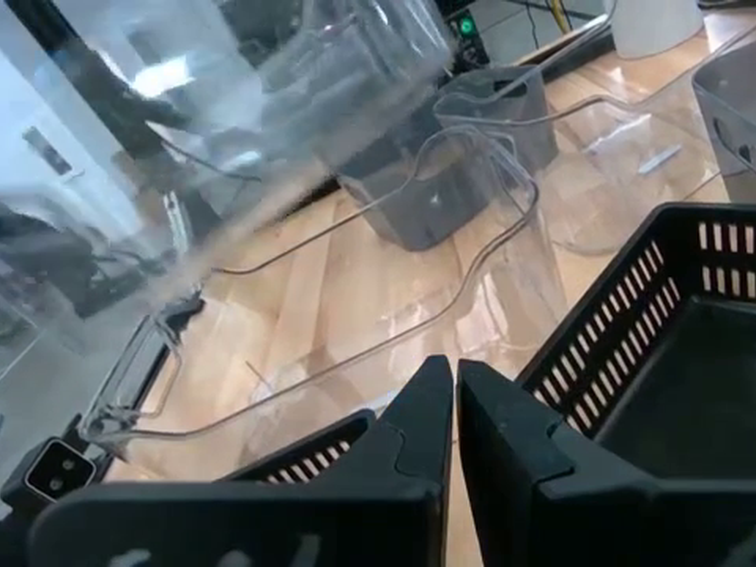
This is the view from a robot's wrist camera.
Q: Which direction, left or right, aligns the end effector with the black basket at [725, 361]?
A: The black basket at [725, 361] lies to the gripper's right.
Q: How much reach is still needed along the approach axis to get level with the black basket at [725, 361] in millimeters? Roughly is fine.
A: The remaining forward travel before the fingers are even with the black basket at [725, 361] is 115 millimeters.
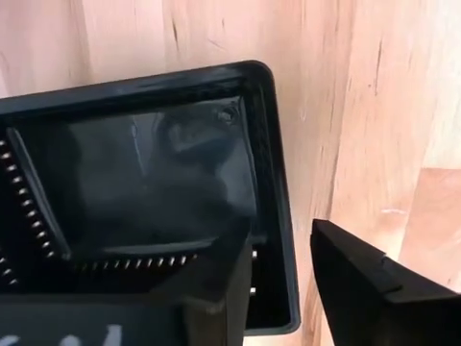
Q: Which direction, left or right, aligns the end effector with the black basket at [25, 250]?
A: The black basket lies to the gripper's left.
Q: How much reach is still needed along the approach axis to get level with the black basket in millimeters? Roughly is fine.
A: The remaining forward travel before the fingers are even with the black basket is 56 millimeters.
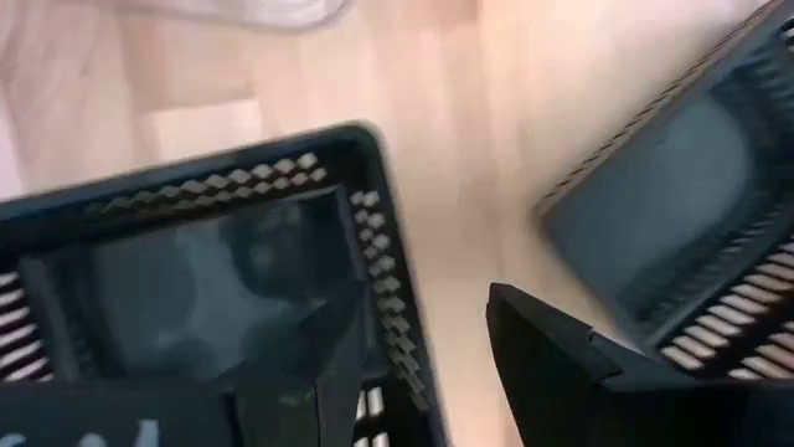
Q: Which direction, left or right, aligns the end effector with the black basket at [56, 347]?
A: The black basket at [56, 347] lies to the gripper's left.
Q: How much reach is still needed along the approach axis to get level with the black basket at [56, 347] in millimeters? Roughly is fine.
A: The remaining forward travel before the fingers are even with the black basket at [56, 347] is 31 millimeters.
